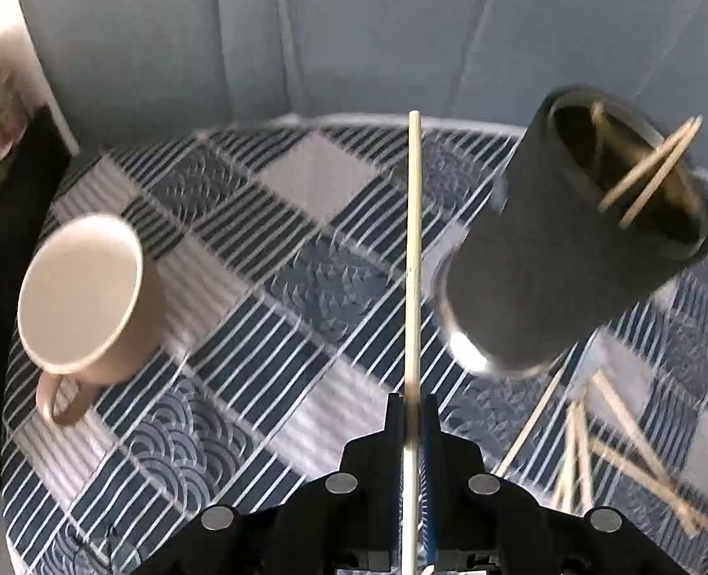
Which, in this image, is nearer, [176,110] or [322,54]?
[322,54]

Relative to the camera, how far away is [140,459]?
0.214 metres

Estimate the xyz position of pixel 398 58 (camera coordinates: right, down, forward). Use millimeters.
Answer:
(32, -196, 296)

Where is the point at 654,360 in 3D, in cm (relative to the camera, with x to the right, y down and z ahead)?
(26.3, 6.2, 27.2)

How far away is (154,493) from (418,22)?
0.386m

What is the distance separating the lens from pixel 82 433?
0.706 feet

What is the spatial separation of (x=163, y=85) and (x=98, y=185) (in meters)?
0.109

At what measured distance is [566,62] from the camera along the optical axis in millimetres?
285

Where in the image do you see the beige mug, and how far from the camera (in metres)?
[85, 302], 0.211 metres

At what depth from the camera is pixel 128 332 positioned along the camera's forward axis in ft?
0.639

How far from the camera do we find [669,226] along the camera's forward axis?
0.159 meters

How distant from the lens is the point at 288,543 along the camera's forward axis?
0.059 metres

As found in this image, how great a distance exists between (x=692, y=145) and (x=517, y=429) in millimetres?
461

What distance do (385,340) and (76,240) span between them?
221mm

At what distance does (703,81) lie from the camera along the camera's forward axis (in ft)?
0.862

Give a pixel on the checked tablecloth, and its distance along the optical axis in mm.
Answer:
[230,302], 268 mm

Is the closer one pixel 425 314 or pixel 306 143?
pixel 425 314

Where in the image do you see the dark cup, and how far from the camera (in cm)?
[577,238], 14.2 cm

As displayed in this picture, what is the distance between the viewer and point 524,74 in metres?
0.306
